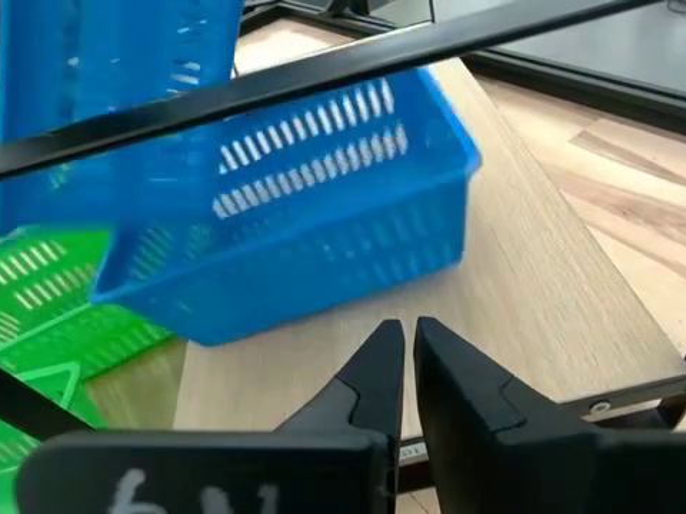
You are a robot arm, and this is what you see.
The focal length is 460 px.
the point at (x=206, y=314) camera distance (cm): 20
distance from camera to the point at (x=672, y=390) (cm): 16
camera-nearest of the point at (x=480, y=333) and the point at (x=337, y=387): point at (x=337, y=387)
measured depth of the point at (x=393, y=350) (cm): 8
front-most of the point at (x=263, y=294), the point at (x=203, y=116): point at (x=203, y=116)
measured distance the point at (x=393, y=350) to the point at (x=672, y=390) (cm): 13
